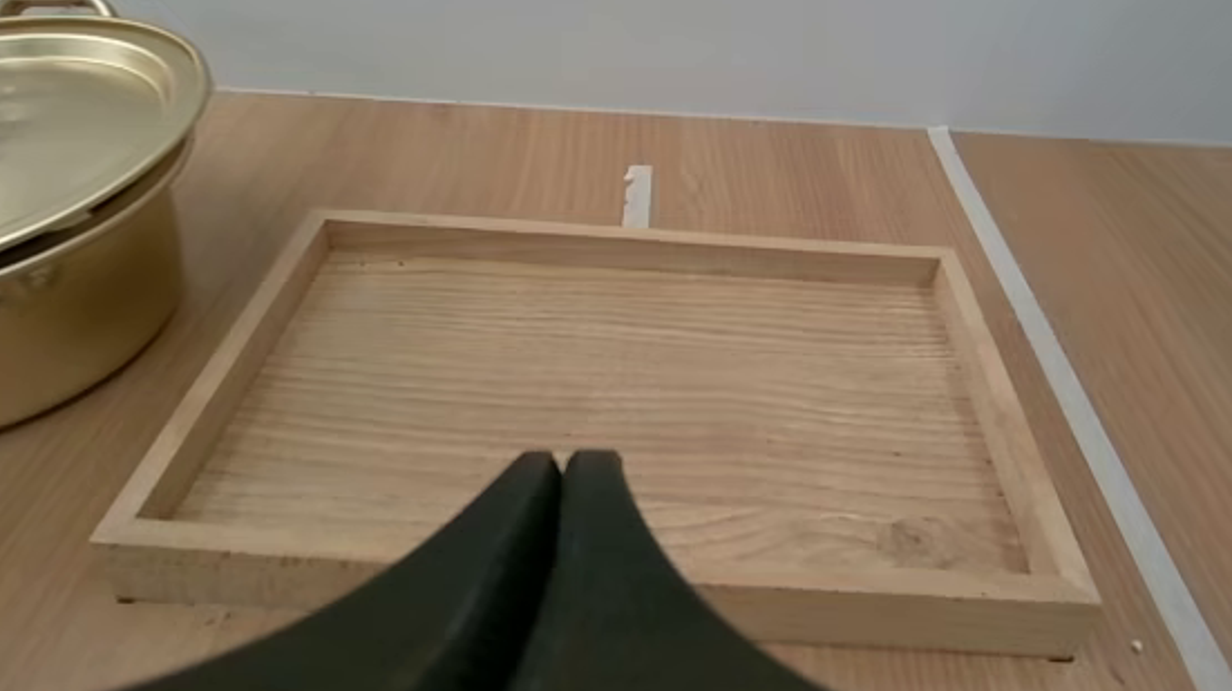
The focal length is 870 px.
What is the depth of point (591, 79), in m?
0.476
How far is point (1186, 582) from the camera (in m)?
0.254
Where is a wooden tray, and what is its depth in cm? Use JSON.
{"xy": [616, 358], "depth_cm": 31.0}
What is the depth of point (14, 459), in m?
0.269
